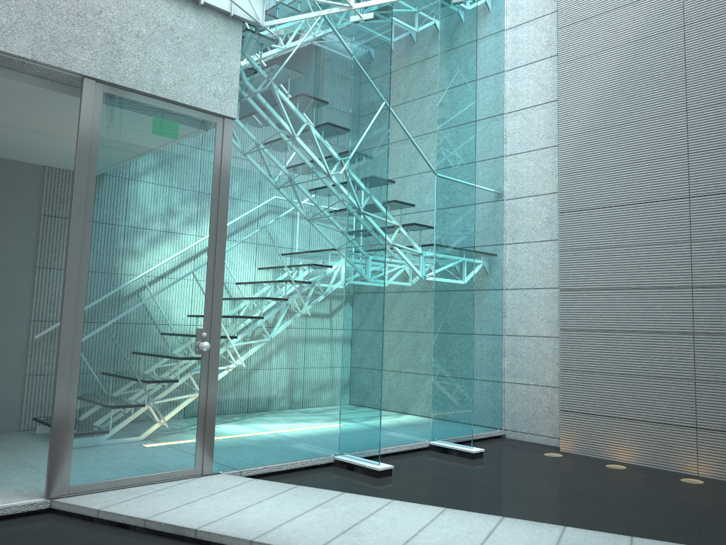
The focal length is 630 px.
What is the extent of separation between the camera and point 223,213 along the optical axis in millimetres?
3657

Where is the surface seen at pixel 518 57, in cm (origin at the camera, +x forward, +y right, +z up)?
(573, 142, 176)

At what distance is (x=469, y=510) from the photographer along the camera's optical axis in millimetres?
3173

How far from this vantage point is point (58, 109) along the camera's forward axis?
3.54 meters

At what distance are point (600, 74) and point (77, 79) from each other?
3.78m

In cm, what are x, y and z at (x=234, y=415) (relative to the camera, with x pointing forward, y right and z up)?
(363, -74, -95)

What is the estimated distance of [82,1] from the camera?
3159mm

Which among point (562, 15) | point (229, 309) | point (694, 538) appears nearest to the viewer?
point (694, 538)

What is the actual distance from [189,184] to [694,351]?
3439 mm

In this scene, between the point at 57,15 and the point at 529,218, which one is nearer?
the point at 57,15

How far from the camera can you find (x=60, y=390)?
9.79 feet

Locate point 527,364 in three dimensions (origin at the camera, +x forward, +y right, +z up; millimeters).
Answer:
(5322, 1396, -962)

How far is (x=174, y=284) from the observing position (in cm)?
343

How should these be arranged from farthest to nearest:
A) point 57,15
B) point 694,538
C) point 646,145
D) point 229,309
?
point 646,145 > point 229,309 > point 57,15 > point 694,538

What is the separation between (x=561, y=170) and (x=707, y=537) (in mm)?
2963

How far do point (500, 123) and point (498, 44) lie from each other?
2.43 ft

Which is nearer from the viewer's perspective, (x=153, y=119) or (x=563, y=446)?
(x=153, y=119)

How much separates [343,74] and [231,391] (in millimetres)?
2276

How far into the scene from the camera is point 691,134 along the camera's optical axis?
4376mm

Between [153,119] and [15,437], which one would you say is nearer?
[153,119]

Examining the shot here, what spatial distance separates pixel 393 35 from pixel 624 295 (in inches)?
102

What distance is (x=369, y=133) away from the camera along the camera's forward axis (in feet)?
14.0

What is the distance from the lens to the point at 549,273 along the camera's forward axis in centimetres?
527
